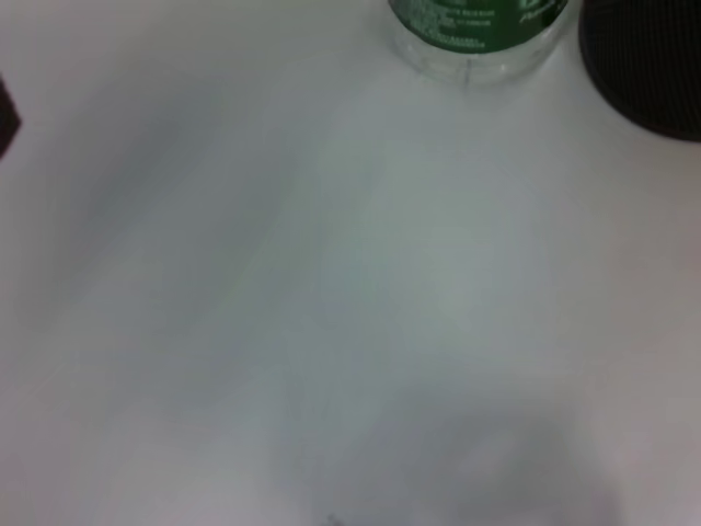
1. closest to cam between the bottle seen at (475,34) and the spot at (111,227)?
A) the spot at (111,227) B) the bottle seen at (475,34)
B
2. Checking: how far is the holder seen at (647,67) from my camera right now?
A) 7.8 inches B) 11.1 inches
A
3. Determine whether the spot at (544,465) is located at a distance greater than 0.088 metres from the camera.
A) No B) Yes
B
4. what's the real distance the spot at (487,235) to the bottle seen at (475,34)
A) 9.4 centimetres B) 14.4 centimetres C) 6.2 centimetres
C
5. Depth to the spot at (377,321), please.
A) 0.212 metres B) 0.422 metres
A
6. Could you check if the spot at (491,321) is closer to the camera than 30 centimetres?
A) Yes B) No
A
